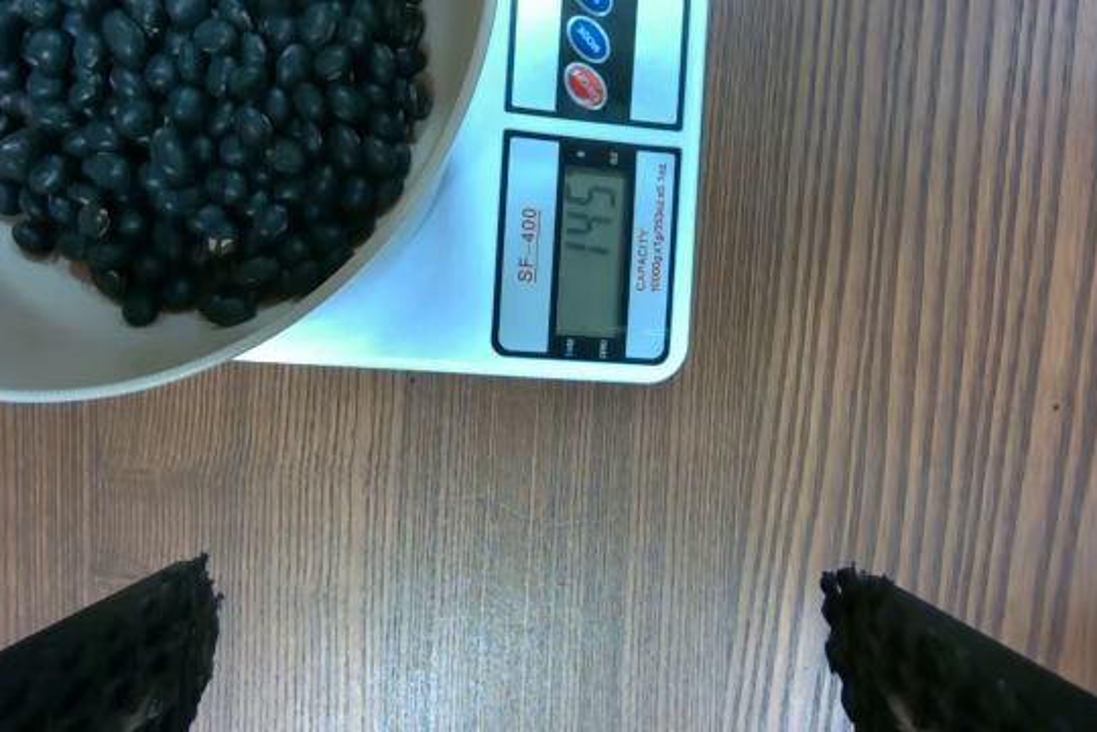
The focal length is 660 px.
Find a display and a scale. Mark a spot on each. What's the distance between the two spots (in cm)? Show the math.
Display: pixel (592, 257), depth ≈ 20.2 cm
Scale: pixel (533, 287), depth ≈ 19.9 cm
Offset across the image ≈ 2.0 cm
Depth offset = 20.2 − 19.9 = 0.3 cm
Straight-line distance = √(offset across the image² + depth offset²) = √(2.0² + 0.3²) = 2.0 cm
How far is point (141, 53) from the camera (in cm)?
15.7
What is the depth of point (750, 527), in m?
0.22
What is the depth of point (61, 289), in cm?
16.8
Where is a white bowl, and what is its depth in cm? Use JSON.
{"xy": [5, 334], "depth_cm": 14.4}
